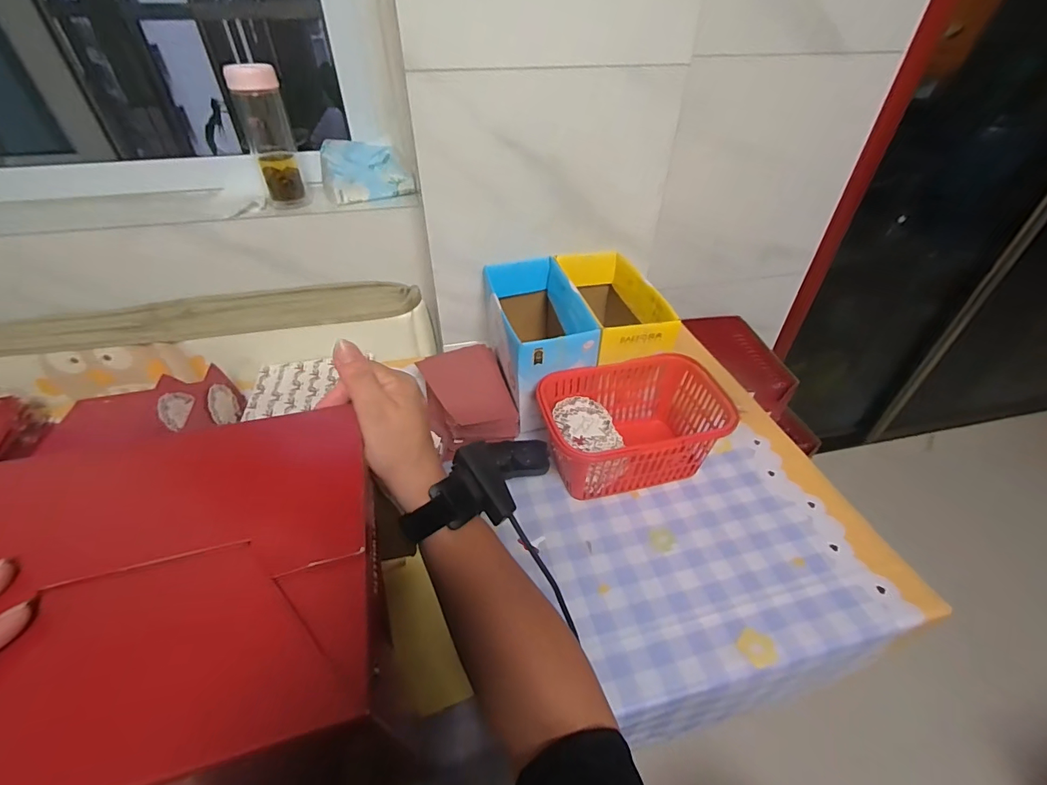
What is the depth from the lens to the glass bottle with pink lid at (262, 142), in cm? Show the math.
Edge pixels: (245, 63), (293, 206)
Physical size across the view ≈ 22.6 cm
Size in pixels = √((293 − 245)² + (206 − 63)²) = 151 px
Focal length ≈ 450 px
Depth = focal length × physical size / size in pixels = 450 × 22.6 / 151 = 67.4 cm
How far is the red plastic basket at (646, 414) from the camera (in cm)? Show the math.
Edge pixels: (549, 442), (734, 405)
Physical size across the view ≈ 24.7 cm
Size in pixels = √((734 − 549)² + (442 − 405)²) = 189 px
Depth = focal length × physical size / size in pixels = 450 × 24.7 / 189 = 58.8 cm
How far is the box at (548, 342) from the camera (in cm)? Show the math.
Edge pixels: (485, 267), (541, 428)
Physical size across the view ≈ 26.1 cm
Size in pixels = √((541 − 485)² + (428 − 267)²) = 170 px
Depth = focal length × physical size / size in pixels = 450 × 26.1 / 170 = 69.1 cm
